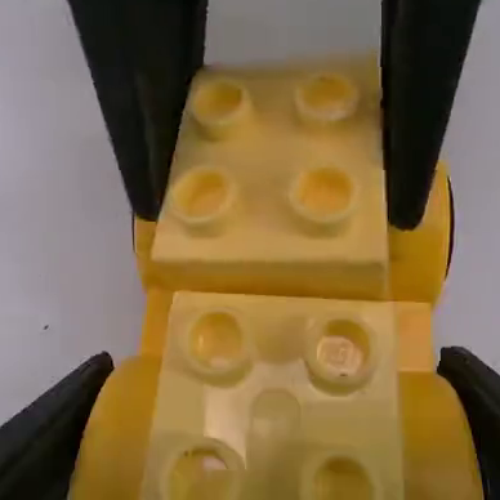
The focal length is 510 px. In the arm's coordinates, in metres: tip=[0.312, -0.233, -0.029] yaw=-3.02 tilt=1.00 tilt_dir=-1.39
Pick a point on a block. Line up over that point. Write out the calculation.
Block: at (278, 406)
Spot straight below the gripper: (279, 378)
Offset right in the picture ≈ 0.003 m
Offset up in the picture ≈ -0.009 m
Picture right, in the arm's axes = (cos(yaw), sin(yaw)) = (cos(-3.02), sin(-3.02)) = (-0.993, -0.121)
Picture up, in the arm's axes = (-sin(yaw), cos(yaw)) = (0.121, -0.993)
Move = offset right · picture right + offset up · picture up = 0.003 · (-0.993, -0.121) + (-0.009) · (0.121, -0.993) = (-0.004, 0.009) m
Goal = tip + move = (0.312, -0.233) + (-0.004, 0.009) = (0.308, -0.224) m
Length of the move = √((-0.004)² + 0.009²) = 0.010 m
Lined up already (within 0.02 m)? 0.010 < 0.02, so yes
